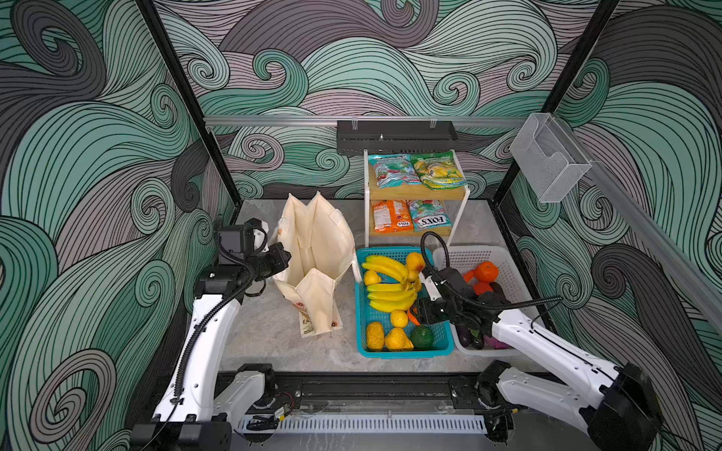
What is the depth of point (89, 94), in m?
0.582
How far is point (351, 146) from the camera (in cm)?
89.8
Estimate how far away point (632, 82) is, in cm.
67.4
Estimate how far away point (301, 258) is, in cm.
98.4
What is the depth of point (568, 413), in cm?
48.8
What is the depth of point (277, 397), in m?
0.741
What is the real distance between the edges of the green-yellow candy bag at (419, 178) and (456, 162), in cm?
13.7
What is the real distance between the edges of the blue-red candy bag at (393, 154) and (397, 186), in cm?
12.7
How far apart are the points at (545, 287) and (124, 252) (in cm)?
129.4
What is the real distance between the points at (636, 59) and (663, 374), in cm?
73.6
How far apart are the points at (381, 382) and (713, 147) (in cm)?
89.4
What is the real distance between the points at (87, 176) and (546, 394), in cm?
103.3
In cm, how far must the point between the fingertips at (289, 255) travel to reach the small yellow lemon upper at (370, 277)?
31.6
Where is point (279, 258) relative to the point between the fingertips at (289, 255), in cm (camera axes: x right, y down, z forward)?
0.2, -0.5, -10.8
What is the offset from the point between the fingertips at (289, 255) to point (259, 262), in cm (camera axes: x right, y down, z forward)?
-3.1, -0.2, -14.6
